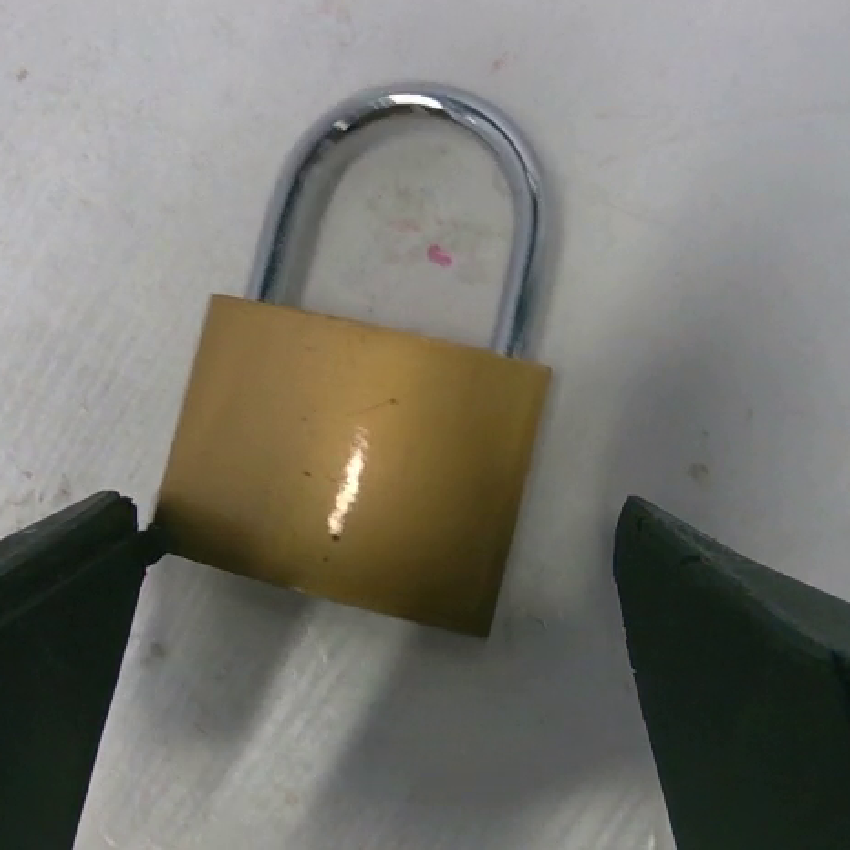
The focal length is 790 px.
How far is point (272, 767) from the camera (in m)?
0.157
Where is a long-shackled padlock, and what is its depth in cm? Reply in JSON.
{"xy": [356, 425], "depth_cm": 14.1}
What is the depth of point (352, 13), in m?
0.165
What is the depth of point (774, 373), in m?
0.152
